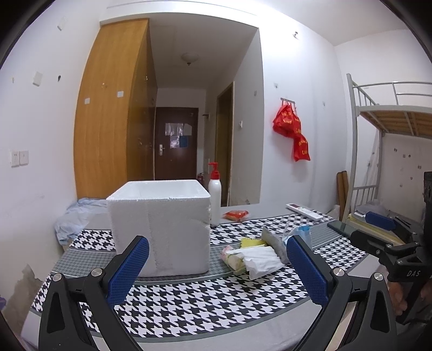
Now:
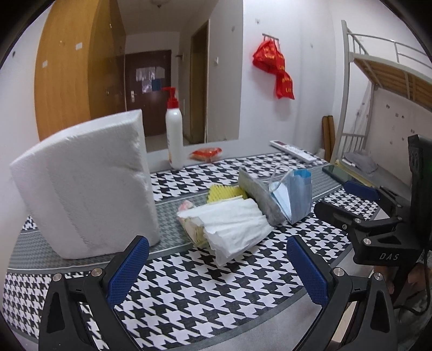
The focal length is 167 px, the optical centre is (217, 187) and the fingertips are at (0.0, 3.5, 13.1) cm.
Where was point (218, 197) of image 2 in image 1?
[248, 245]
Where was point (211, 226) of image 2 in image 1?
[248, 257]
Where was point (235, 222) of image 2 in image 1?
[261, 257]
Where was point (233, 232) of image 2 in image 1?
[260, 261]
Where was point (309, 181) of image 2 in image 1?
[307, 233]
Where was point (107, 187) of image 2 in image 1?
[186, 231]
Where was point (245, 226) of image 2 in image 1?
[266, 260]
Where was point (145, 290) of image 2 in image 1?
[199, 297]
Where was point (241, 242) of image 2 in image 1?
[264, 267]
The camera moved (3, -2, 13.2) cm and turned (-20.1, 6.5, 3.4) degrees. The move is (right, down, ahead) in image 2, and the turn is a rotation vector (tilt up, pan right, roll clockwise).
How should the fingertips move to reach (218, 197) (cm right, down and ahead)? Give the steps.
Match in image 1: (248, 245)
Lens distortion: too large to triangulate
Depth by eye ≈ 26.3 cm
Right of the camera = (x - centre x) · depth / focal length = (218 - 217) · 26.3 / 167 = 0.2 cm
Down from the camera = (y - centre y) · depth / focal length = (197 - 187) · 26.3 / 167 = 1.6 cm
From the fingertips = (right, down, depth) - fingertips = (0.2, 1.6, 26.3) - (0.0, 3.5, 13.1) = (0.2, -1.9, 13.2) cm
Between the fingers? no
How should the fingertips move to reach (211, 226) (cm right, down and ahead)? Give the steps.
Match in image 1: (248, 257)
Lens distortion: too large to triangulate
Depth by eye ≈ 16.1 cm
Right of the camera = (x - centre x) · depth / focal length = (211 - 217) · 16.1 / 167 = -0.6 cm
Down from the camera = (y - centre y) · depth / focal length = (226 - 187) · 16.1 / 167 = 3.8 cm
From the fingertips = (right, down, depth) - fingertips = (-0.6, 3.8, 16.1) - (0.0, 3.5, 13.1) = (-0.6, 0.3, 3.0) cm
Between the fingers? no
